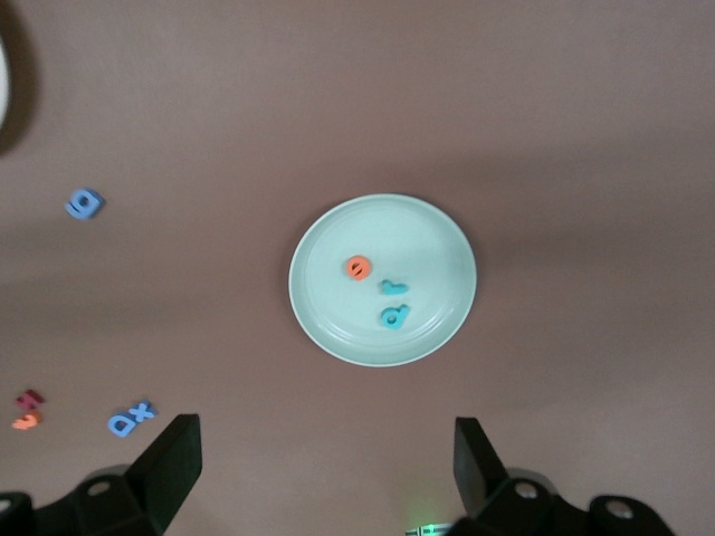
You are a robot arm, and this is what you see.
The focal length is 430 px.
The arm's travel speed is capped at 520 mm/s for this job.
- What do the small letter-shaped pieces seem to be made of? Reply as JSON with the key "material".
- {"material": "plastic or foam"}
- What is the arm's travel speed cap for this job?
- 520 mm/s
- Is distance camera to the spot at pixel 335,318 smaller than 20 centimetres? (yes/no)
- no
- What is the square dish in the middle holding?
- The dish is round; it holds small colourful pieces.
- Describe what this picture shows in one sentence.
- A robot gripper's black fingers are above a brownish surface with a round pale green plate holding a few small colourful pieces, and more small letter-like pieces scattered to the left.
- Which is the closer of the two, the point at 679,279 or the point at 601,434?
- the point at 679,279
